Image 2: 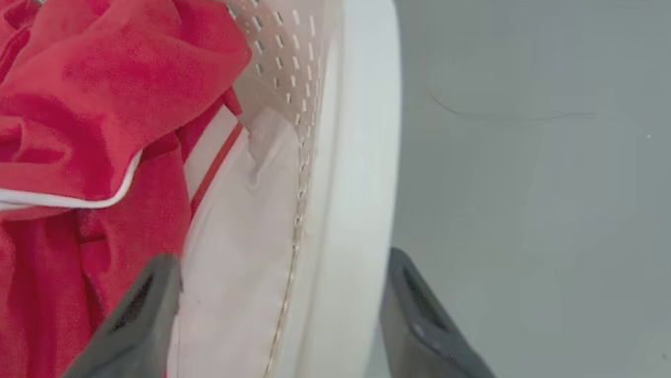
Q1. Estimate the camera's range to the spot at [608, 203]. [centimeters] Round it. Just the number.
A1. 24

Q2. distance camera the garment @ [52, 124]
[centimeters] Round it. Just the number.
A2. 14

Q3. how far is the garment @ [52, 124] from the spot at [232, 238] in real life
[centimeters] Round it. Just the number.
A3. 8

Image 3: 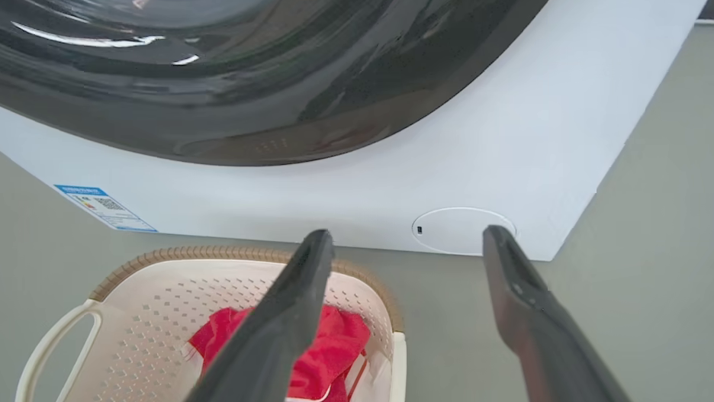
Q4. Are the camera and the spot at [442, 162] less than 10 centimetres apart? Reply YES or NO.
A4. NO

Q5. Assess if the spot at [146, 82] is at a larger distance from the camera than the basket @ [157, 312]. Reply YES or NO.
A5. NO

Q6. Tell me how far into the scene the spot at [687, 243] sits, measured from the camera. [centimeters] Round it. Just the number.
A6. 41

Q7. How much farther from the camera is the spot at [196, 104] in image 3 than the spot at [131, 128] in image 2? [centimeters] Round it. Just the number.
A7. 12

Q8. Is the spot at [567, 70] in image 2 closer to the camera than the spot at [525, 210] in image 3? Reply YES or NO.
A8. YES

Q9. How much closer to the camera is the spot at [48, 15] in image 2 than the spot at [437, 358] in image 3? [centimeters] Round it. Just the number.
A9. 27

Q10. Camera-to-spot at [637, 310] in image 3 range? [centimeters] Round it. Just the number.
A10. 40

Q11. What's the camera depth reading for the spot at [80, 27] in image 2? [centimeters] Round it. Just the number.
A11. 16

